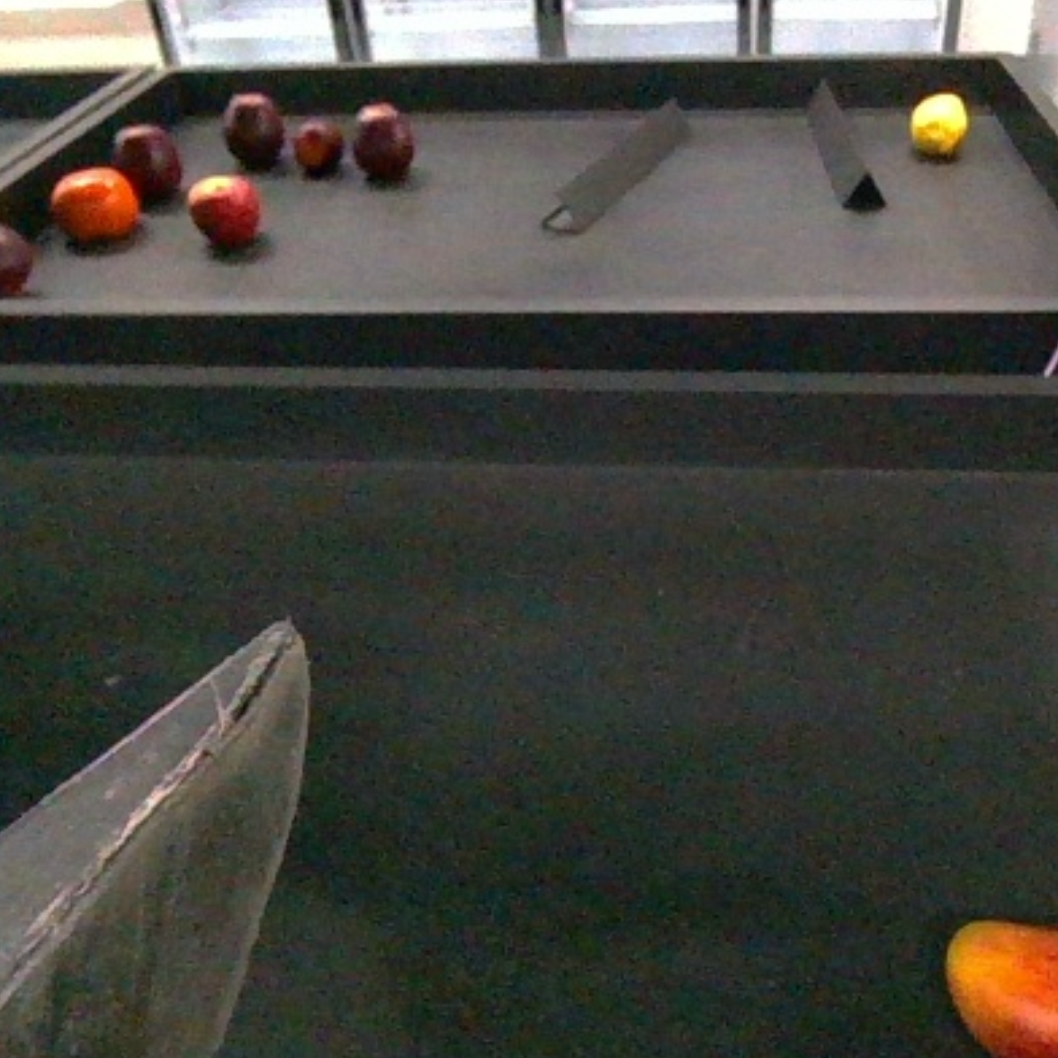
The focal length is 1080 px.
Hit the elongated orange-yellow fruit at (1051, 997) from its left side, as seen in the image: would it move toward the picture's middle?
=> no
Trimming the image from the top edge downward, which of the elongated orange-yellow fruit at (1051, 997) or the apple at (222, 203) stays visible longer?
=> the elongated orange-yellow fruit
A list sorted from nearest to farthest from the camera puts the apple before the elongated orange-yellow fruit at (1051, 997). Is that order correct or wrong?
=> wrong
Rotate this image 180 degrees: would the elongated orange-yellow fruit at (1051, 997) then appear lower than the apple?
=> no
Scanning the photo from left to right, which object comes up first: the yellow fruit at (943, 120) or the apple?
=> the apple
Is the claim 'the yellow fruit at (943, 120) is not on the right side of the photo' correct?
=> no
